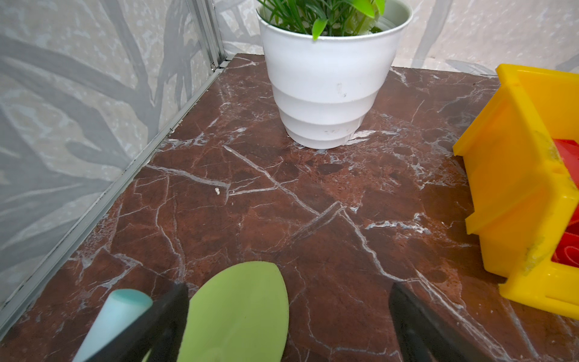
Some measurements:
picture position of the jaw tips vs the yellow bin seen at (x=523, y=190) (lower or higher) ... lower
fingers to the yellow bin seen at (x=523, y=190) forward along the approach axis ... 49 mm
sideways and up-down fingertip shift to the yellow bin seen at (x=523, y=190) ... 151 mm to the right / 25 mm up
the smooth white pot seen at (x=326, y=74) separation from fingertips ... 144 mm
